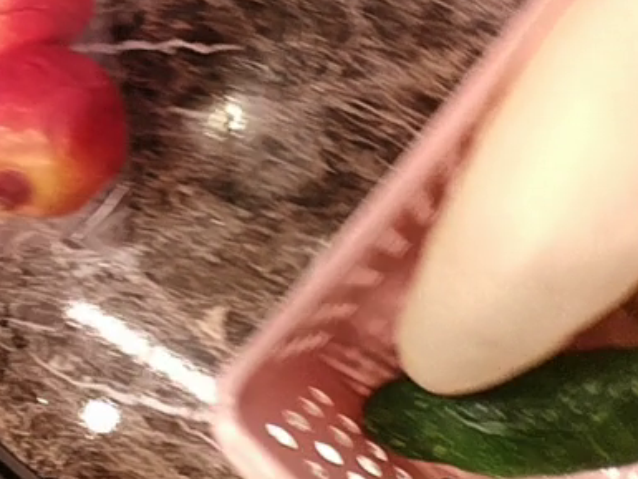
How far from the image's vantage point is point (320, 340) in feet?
0.67

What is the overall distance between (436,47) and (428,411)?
0.479 feet

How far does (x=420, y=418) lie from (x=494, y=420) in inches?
1.03

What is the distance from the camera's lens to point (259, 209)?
0.24m

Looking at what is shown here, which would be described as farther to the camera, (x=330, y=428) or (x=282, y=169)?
(x=282, y=169)

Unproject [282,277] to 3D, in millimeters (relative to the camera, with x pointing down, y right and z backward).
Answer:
(16, -15, -237)

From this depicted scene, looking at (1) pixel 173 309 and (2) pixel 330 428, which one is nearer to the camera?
(2) pixel 330 428

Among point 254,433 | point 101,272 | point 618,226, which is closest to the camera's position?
point 618,226

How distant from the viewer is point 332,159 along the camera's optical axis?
0.24 metres

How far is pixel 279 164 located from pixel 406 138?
0.181 feet

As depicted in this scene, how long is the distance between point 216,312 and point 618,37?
18.8cm

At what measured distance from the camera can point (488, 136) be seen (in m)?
0.14

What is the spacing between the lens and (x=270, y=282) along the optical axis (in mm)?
238

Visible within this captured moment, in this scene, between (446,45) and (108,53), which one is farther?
(108,53)

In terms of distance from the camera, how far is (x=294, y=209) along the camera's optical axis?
238mm

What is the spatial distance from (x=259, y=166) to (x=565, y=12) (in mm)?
145

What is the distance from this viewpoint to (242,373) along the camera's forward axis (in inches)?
5.91

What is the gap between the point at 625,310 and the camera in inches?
7.50

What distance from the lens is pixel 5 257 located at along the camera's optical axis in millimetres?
269

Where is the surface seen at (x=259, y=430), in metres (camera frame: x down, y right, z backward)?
(0.053, -0.016, -0.153)

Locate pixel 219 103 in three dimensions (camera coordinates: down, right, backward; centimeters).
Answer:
(-6.1, -4.4, -24.8)

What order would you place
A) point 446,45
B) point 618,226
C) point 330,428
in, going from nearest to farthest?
1. point 618,226
2. point 330,428
3. point 446,45

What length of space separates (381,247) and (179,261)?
118 millimetres
